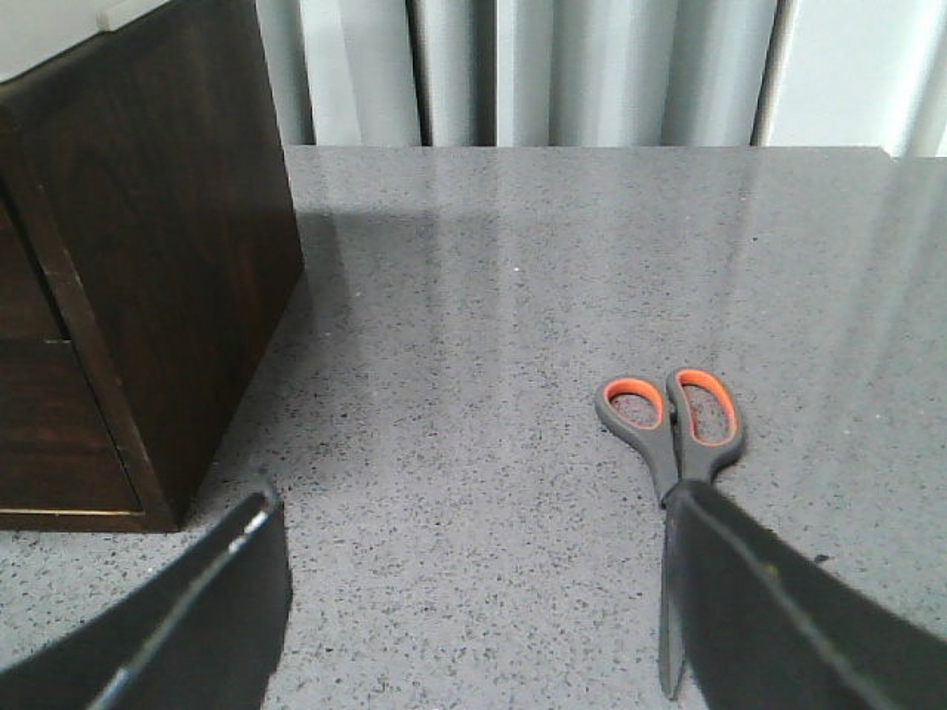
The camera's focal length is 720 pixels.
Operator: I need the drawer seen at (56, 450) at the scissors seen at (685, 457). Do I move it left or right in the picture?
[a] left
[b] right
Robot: [b]
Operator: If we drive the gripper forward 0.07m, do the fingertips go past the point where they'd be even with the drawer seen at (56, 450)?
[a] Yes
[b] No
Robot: [b]
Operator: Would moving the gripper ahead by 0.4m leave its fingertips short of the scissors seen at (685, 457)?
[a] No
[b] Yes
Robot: [a]
